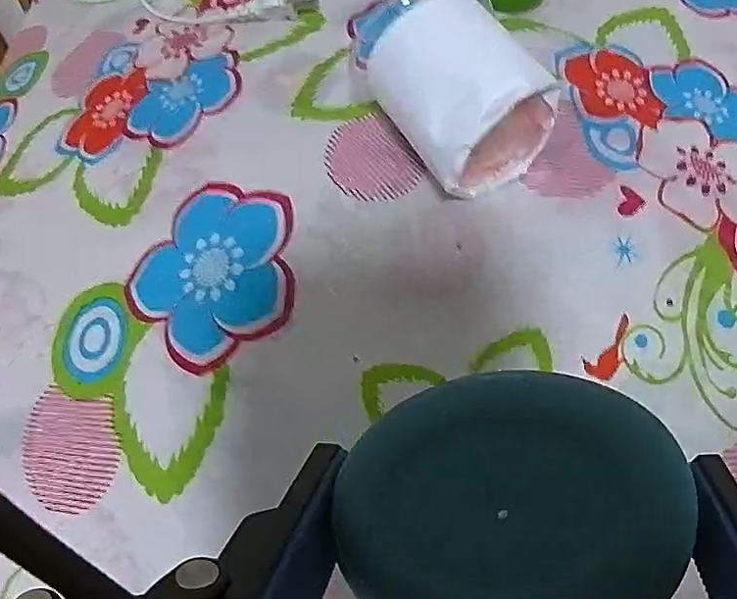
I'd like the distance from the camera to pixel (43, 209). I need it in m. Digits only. 0.306
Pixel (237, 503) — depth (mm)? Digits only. 221
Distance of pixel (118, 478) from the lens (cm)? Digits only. 23.2
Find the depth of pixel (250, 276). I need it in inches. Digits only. 10.4
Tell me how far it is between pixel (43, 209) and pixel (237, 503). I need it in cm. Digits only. 20.4
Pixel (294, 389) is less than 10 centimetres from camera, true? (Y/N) N
